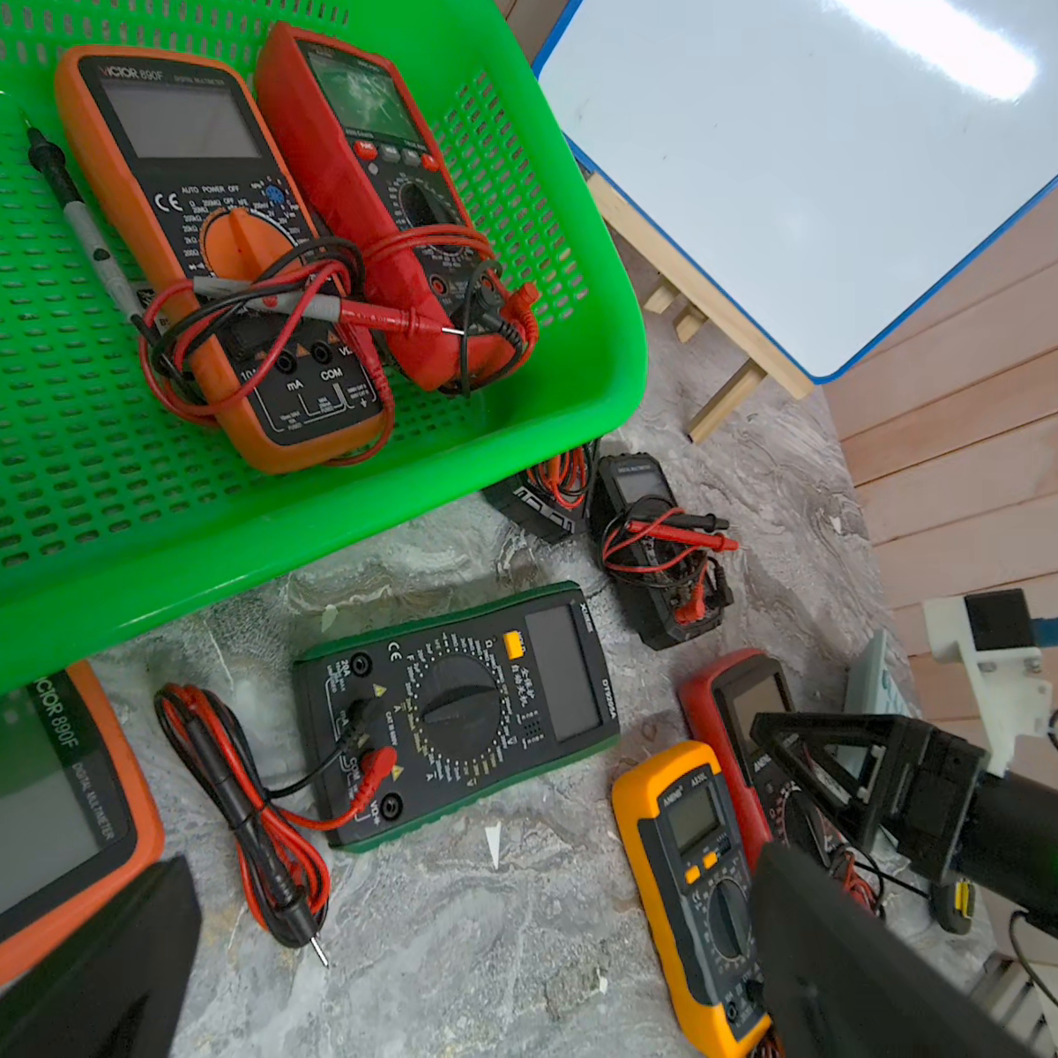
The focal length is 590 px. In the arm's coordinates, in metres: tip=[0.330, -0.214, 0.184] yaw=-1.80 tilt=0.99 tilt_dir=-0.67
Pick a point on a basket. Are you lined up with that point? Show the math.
Basket: at (154, 596)
Spot straight below the gripper: (246, 837)
Error right in the picture ≈ -0.049 m
Error up in the picture ≈ 0.054 m
Picture right, in the arm's axes = (cos(yaw), sin(yaw)) = (cos(-1.80), sin(-1.80)) = (-0.227, -0.974)
Picture up, in the arm's axes = (-sin(yaw), cos(yaw)) = (0.974, -0.227)
Move = error right × picture right + error up × picture up = -0.049 × (-0.227, -0.974) + 0.054 × (0.974, -0.227) = (0.064, 0.035) m
Target = tip + move = (0.330, -0.214) + (0.064, 0.035) = (0.394, -0.179) m
Length of the move = √(0.064² + 0.035²) = 0.073 m
Lined up (within 0.02 m)? 0.073 ≥ 0.02, so no
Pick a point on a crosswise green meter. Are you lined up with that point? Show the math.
Crosswise green meter: at (457, 715)
Spot straight below the gripper: (246, 837)
Error right in the picture ≈ 0.082 m
Error up in the picture ≈ 0.043 m
Picture right, in the arm's axes = (cos(yaw), sin(yaw)) = (cos(-1.80), sin(-1.80)) = (-0.227, -0.974)
Picture up, in the arm's axes = (-sin(yaw), cos(yaw)) = (0.974, -0.227)
Move = error right × picture right + error up × picture up = 0.082 × (-0.227, -0.974) + 0.043 × (0.974, -0.227) = (0.023, -0.090) m
Target = tip + move = (0.330, -0.214) + (0.023, -0.090) = (0.353, -0.304) m
Length of the move = √(0.023² + (-0.090)²) = 0.093 m
Lined up (within 0.02 m)? 0.093 ≥ 0.02, so no
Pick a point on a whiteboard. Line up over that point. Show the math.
Whiteboard: at (833, 183)
Spot straight below the gripper: (246, 837)
Error right in the picture ≈ 0.258 m
Error up in the picture ≈ 0.327 m
Picture right, in the arm's axes = (cos(yaw), sin(yaw)) = (cos(-1.80), sin(-1.80)) = (-0.227, -0.974)
Picture up, in the arm's axes = (-sin(yaw), cos(yaw)) = (0.974, -0.227)
Move = error right × picture right + error up × picture up = 0.258 × (-0.227, -0.974) + 0.327 × (0.974, -0.227) = (0.260, -0.326) m
Target = tip + move = (0.330, -0.214) + (0.260, -0.326) = (0.590, -0.540) m
Length of the move = √(0.260² + (-0.326)²) = 0.417 m
Lined up before moving (within 0.02 m)? 0.417 ≥ 0.02, so no
